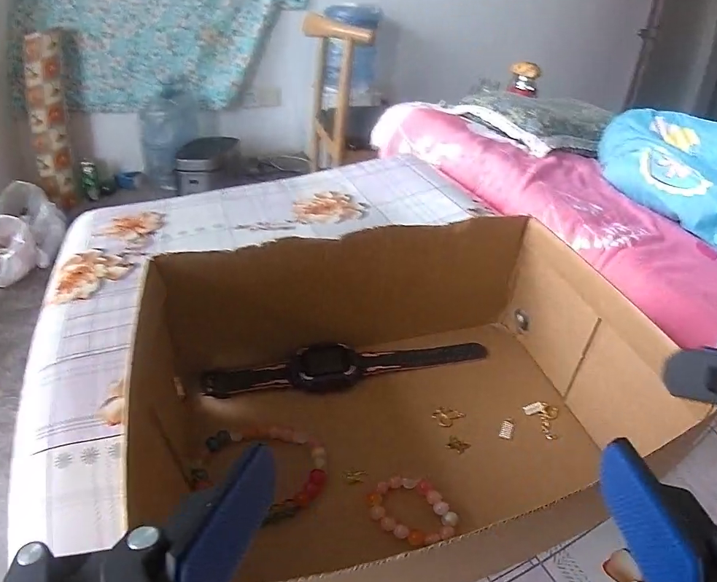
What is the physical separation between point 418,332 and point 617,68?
9.775 feet

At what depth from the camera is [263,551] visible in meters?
0.228

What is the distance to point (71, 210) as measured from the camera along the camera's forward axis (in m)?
1.596

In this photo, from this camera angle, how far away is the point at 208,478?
264 millimetres

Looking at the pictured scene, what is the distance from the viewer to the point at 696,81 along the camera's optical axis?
96.79 inches

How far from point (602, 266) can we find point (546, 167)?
279mm

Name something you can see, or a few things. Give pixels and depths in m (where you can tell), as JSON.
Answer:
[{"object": "pink bead bracelet", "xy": [415, 509]}, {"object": "black watch", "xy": [327, 367], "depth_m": 0.335}]

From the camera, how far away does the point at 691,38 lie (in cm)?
223.8

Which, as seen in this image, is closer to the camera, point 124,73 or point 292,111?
point 124,73

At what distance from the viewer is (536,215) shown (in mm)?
564

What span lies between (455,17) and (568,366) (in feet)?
7.168

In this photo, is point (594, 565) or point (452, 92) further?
point (452, 92)

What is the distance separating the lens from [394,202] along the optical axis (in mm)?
614

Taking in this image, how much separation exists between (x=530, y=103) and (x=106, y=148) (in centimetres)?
177.2

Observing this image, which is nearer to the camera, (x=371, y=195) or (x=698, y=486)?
(x=698, y=486)

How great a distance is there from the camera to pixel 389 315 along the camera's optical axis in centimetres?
36.2

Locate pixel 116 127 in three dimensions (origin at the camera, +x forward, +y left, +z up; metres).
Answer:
(1.700, 1.107, 0.735)

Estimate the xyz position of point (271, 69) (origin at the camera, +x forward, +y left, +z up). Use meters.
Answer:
(1.839, 0.427, 1.000)
